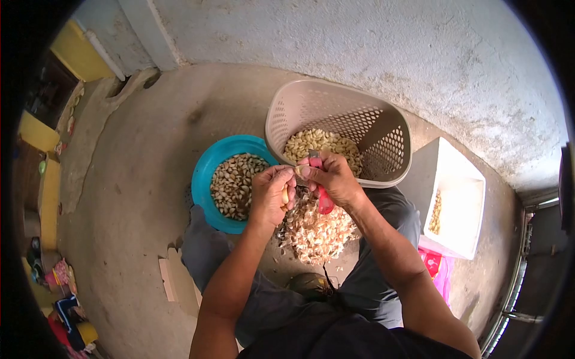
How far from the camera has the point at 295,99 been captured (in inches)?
23.59

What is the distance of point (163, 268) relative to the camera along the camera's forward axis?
0.802 meters

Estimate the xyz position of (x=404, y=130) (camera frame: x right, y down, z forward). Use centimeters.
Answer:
(37.0, -19.6, 51.5)

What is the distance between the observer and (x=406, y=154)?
0.498 metres

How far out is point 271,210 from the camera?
332mm

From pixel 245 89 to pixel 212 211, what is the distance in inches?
29.59

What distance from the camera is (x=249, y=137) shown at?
79.0 cm

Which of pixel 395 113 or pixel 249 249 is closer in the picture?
pixel 249 249

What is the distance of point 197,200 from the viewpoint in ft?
2.248

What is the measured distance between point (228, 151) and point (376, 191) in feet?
2.063

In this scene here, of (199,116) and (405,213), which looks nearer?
(405,213)

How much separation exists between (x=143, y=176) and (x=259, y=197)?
1.091m

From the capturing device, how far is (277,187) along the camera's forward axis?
336 mm

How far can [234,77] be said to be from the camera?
96.2 centimetres

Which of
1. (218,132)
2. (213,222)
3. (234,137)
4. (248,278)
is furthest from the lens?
(218,132)

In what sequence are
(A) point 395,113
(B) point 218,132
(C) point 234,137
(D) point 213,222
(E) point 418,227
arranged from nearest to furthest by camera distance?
(E) point 418,227 → (A) point 395,113 → (D) point 213,222 → (C) point 234,137 → (B) point 218,132

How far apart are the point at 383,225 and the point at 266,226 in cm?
23.2

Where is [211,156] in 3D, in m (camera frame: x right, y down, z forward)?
(-0.359, -0.137, 0.727)

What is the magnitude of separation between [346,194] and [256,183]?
6.76 inches

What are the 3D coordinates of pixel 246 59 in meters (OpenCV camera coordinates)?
(-0.306, -0.822, 0.934)

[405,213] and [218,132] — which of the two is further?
[218,132]

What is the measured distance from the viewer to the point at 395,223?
37.4 centimetres

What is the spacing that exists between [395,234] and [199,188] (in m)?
0.718
